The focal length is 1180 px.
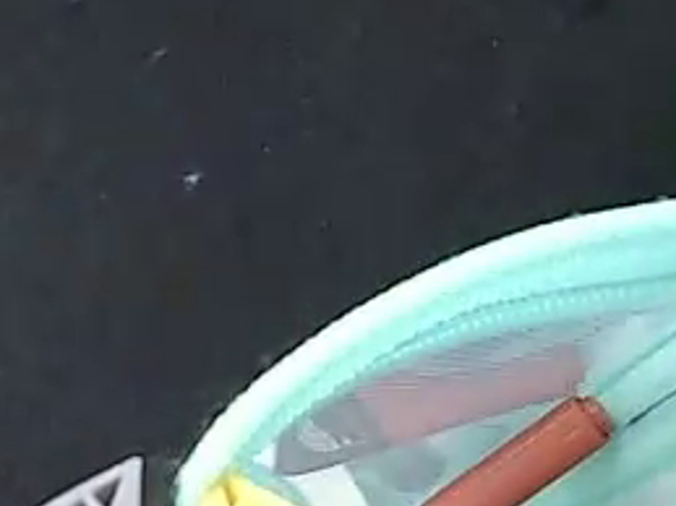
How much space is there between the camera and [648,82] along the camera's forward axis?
40.1cm

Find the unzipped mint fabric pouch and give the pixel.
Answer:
(591, 251)

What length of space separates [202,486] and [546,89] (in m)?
0.292

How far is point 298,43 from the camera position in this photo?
0.414 m

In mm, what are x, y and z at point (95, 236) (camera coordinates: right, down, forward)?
(-82, -6, 395)

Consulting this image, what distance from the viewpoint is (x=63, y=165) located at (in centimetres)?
40.5

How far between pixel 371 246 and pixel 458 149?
4.4 cm

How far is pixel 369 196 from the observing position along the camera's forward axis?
0.390 m

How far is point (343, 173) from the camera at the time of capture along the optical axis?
1.295ft

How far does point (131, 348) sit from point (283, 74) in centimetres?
10.8

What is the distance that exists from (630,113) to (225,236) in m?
0.137

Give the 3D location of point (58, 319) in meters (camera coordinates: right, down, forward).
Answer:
(-0.092, 0.022, 0.383)

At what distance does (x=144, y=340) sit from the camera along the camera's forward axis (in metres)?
0.378

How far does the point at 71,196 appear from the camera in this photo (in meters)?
0.400

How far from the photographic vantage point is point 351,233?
1.265 ft
